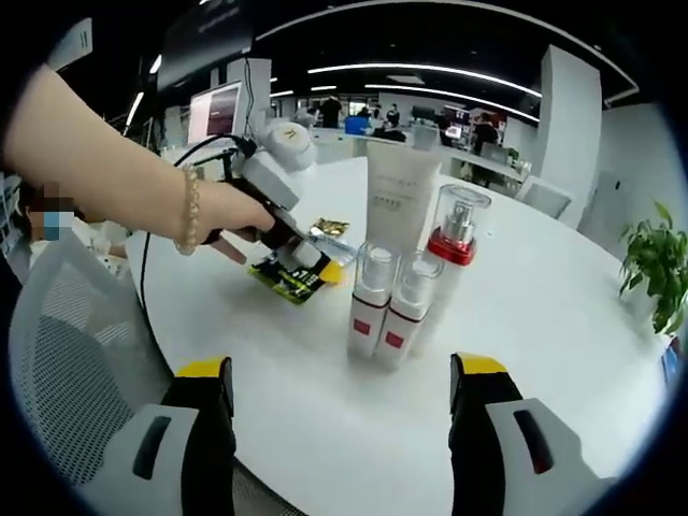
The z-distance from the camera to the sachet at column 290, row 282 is 30.2 centimeters.
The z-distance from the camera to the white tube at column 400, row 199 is 17.1 centimeters.
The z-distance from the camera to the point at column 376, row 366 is 20.7 centimeters.
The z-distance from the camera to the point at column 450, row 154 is 207.3 centimeters.
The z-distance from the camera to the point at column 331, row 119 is 365.3 centimeters.
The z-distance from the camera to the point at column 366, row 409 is 16.9 centimeters.
